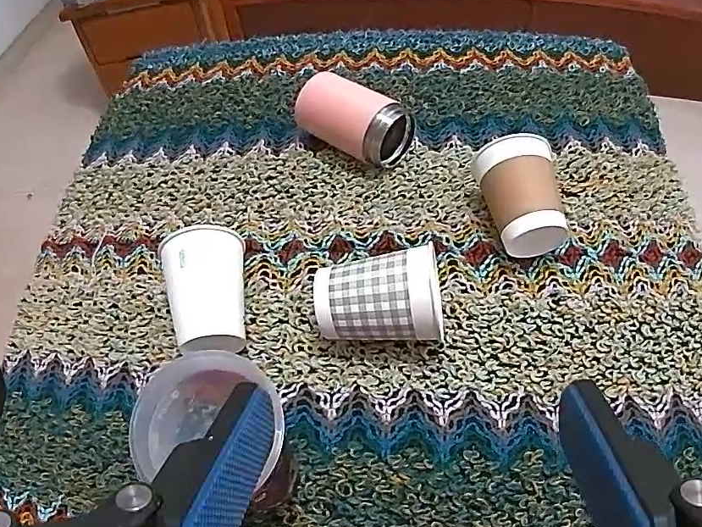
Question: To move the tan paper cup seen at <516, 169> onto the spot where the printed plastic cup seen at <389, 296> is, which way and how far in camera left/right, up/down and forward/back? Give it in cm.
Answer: 9.6 cm to the left, then 9.4 cm down, then 5.9 cm back

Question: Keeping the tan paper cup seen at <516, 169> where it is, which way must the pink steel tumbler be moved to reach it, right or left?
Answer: right

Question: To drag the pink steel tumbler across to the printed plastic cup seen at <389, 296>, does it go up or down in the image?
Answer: down

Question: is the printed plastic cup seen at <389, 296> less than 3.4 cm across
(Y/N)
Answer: N

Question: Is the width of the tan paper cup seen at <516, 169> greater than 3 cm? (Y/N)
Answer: Y

